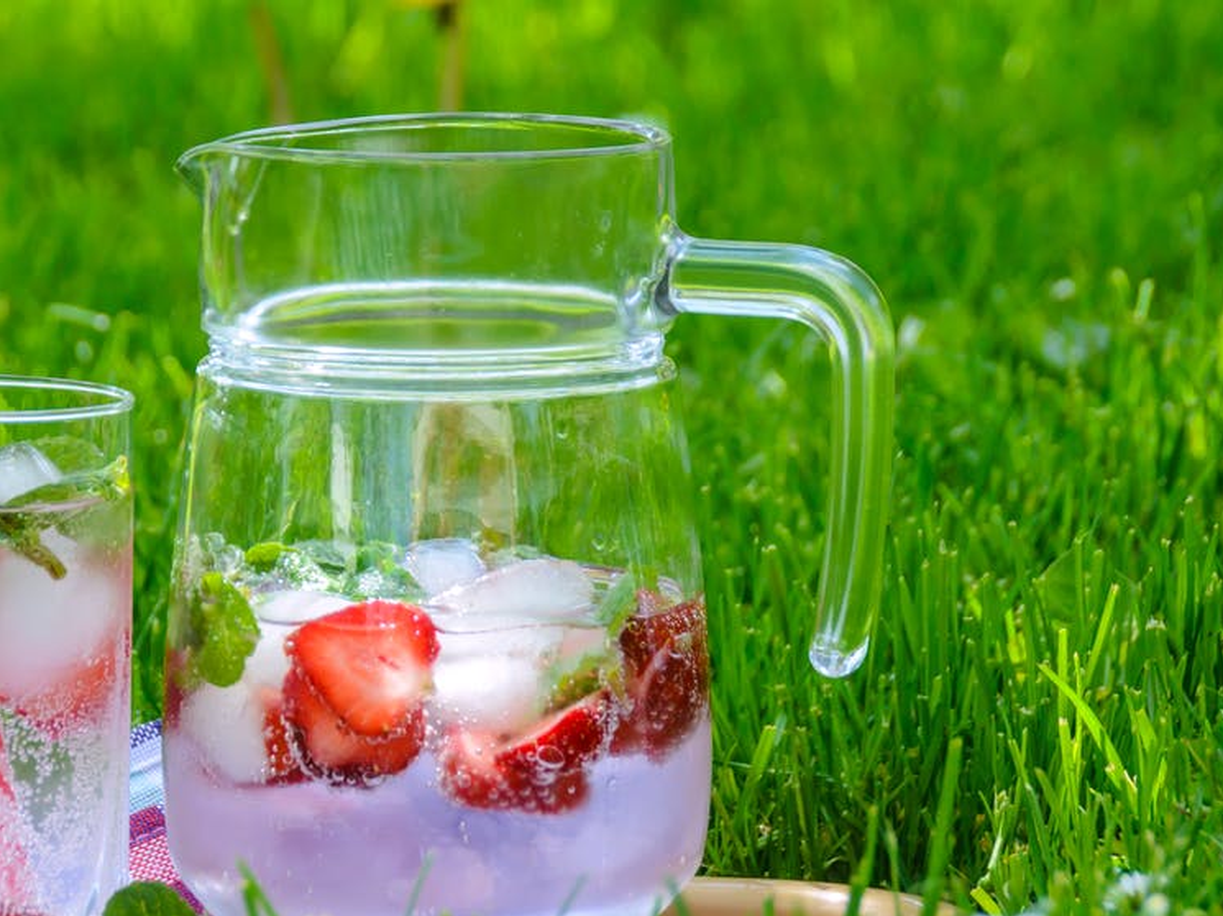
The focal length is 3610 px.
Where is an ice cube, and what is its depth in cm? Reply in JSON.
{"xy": [48, 619], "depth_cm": 82.9}
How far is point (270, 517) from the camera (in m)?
0.843
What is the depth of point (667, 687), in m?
0.837
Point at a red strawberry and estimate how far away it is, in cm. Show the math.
Location: (360, 688)
Endpoints: (332, 777), (388, 601)
Span in pixels = √((388 − 332)² + (777 − 601)²) = 185 px
Actual span ≈ 4.1 cm
Distance = focal length × actual span ÷ span in pixels = 3610 × 4.1 ÷ 185 = 80.0 cm
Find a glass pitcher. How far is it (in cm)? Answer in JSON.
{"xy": [470, 535], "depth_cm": 82.9}
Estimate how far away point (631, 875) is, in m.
0.831
